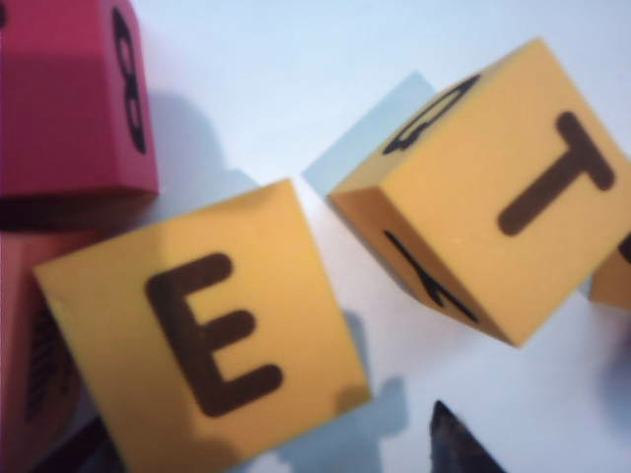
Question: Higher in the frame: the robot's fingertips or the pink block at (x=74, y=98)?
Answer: the pink block at (x=74, y=98)

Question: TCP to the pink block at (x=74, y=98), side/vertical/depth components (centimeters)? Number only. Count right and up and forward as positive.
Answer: (-3.5, +6.2, +1.7)

